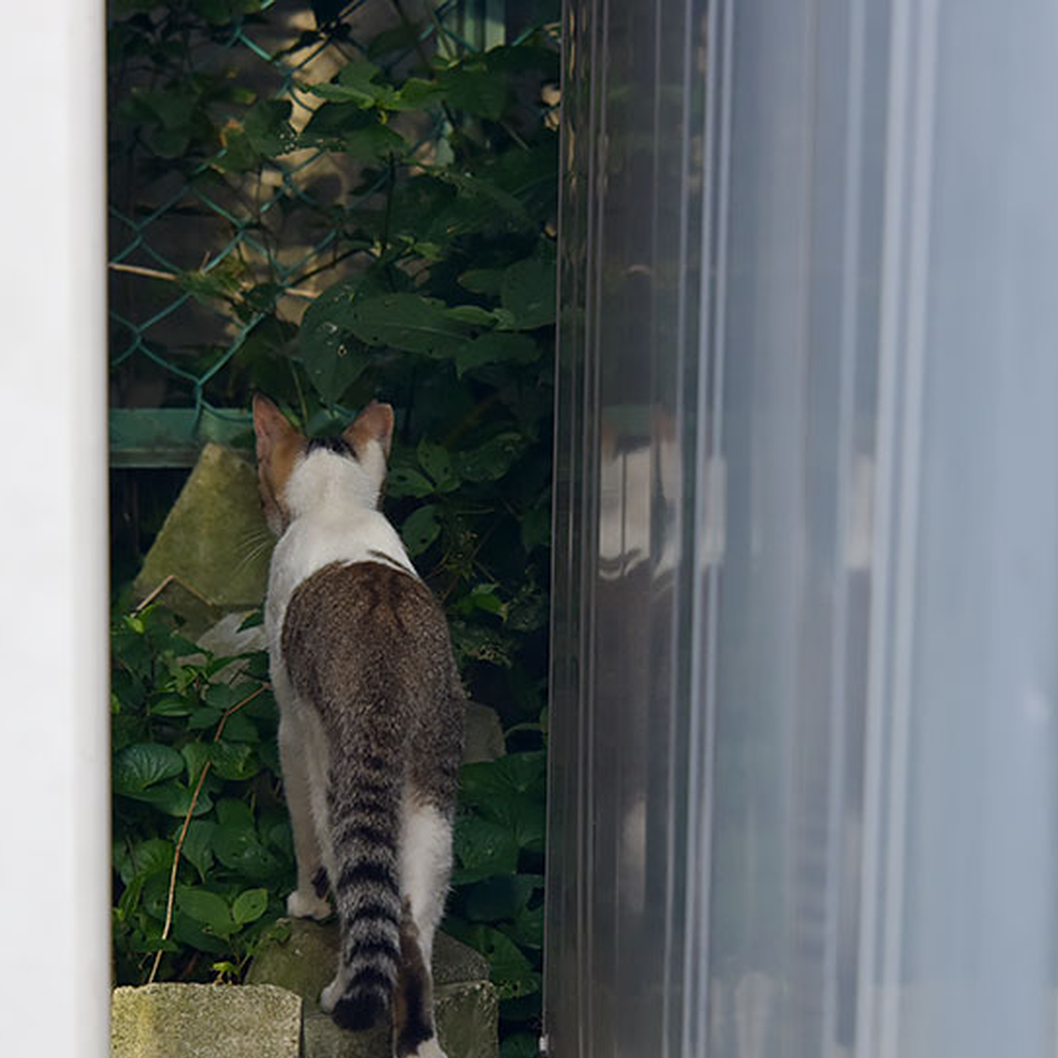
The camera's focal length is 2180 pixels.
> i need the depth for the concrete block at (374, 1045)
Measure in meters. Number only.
1.51
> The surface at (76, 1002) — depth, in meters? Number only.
0.97
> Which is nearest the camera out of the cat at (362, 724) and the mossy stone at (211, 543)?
cat
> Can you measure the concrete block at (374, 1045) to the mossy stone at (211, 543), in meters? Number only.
0.53
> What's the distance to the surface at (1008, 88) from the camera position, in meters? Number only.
0.79
